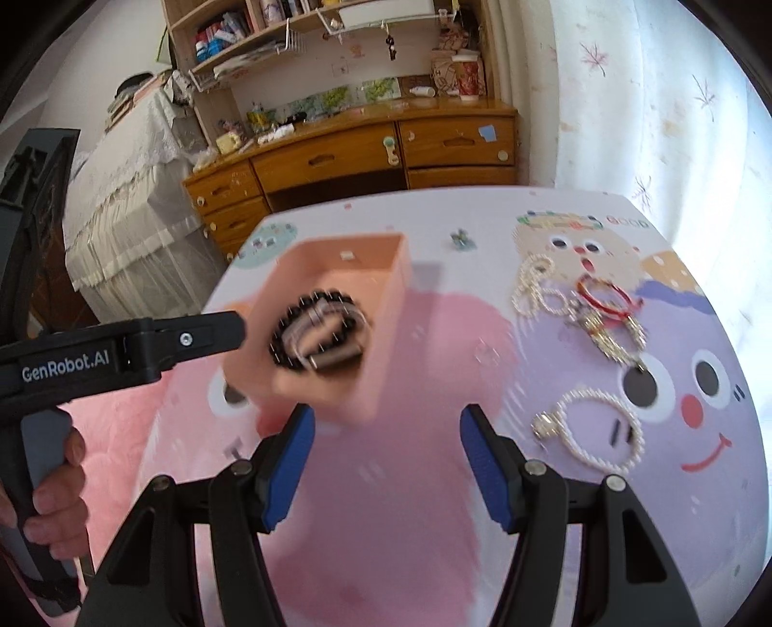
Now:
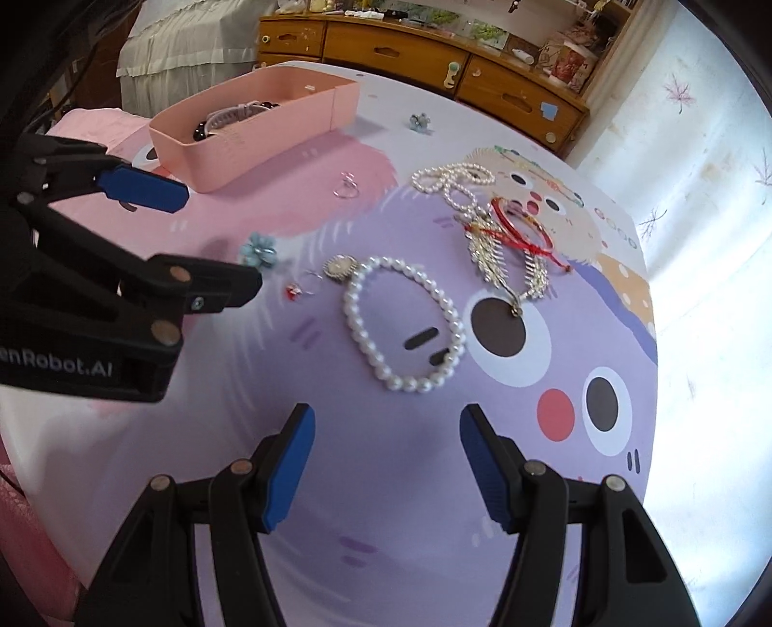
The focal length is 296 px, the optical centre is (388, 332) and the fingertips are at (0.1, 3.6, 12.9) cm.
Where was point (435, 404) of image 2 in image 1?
[648, 466]
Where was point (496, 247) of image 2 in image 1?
[609, 332]
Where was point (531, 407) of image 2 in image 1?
[681, 419]
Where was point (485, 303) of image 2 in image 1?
[625, 378]
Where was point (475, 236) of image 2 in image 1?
[598, 336]
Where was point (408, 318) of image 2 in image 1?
[601, 425]
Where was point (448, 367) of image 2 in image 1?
[638, 439]
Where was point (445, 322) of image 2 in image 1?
[618, 411]
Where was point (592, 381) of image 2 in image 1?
[695, 369]
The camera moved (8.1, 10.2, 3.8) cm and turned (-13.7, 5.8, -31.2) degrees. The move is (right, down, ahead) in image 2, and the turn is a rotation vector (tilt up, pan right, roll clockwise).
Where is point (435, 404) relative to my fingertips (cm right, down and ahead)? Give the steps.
Same point in image 1: (648, 466)
Lens distortion: too large to triangulate
Estimated depth ≈ 14.5 cm
Right of the camera ≈ 2.4 cm
Down from the camera ≈ 3.7 cm
Offset = (right, down, depth) - fingertips = (2.4, 3.7, 14.5) - (0.1, 3.6, 12.9) = (2.3, 0.1, 1.6) cm
Between the fingers? no
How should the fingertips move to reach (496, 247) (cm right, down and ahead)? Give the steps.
Same point in image 1: (609, 332)
Lens distortion: too large to triangulate
Estimated depth ≈ 18.2 cm
Right of the camera ≈ 7.2 cm
Down from the camera ≈ -5.7 cm
Offset = (right, down, depth) - fingertips = (7.2, -5.7, 18.2) - (0.1, 3.6, 12.9) = (7.1, -9.3, 5.3) cm
Between the fingers? no
